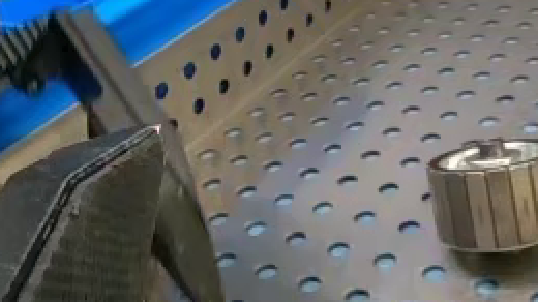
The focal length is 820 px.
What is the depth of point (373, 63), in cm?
33.4
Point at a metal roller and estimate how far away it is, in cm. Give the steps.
Location: (497, 191)
Edges: (492, 138), (507, 251)
Apparent size = √((507 - 492)² + (251 - 138)²) = 114 px
True size ≈ 2.9 cm
Depth = focal length · true size / apparent size = 820 · 2.9 / 114 = 20.9 cm
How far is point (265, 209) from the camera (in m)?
0.254
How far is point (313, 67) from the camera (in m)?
0.339
